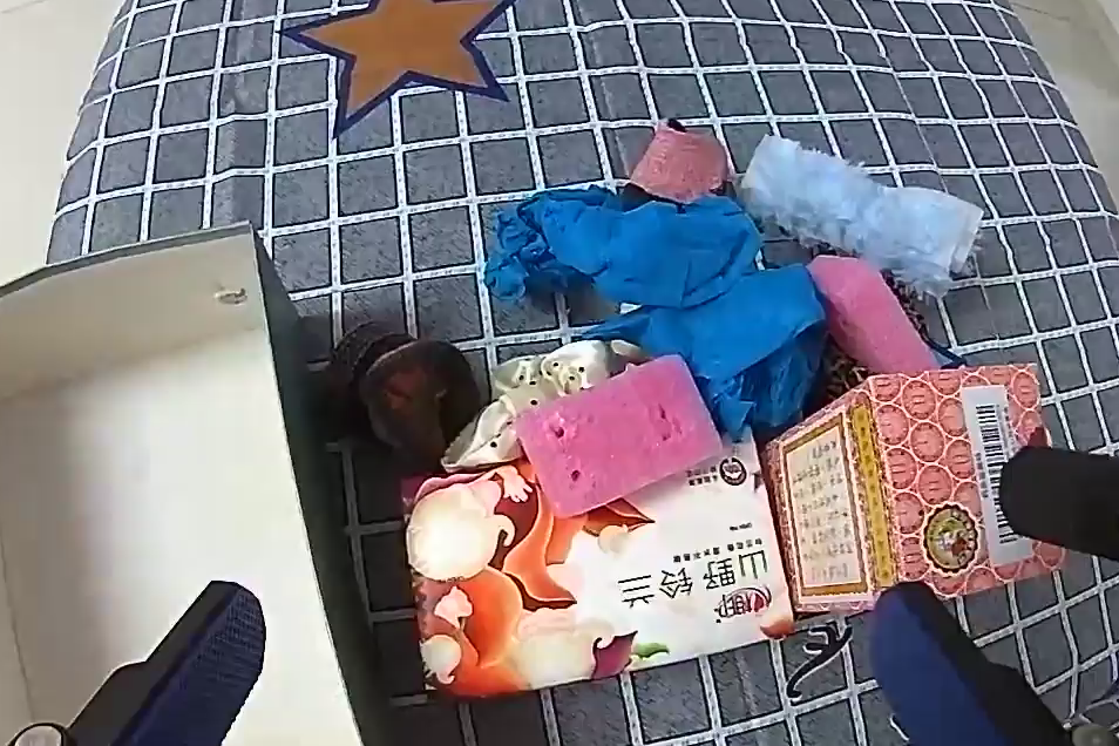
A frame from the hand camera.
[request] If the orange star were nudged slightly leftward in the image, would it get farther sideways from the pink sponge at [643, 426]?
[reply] Yes.
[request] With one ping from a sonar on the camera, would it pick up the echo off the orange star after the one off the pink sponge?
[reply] Yes.
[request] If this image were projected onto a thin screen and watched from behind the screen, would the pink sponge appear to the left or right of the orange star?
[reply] Left.
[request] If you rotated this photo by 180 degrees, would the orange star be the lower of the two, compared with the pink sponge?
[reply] Yes.
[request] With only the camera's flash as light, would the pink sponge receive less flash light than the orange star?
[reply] No.
